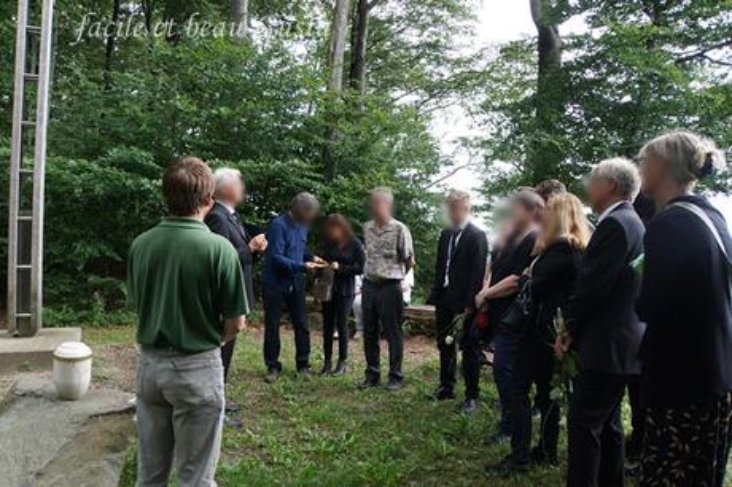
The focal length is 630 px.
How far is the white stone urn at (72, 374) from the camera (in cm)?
429.7
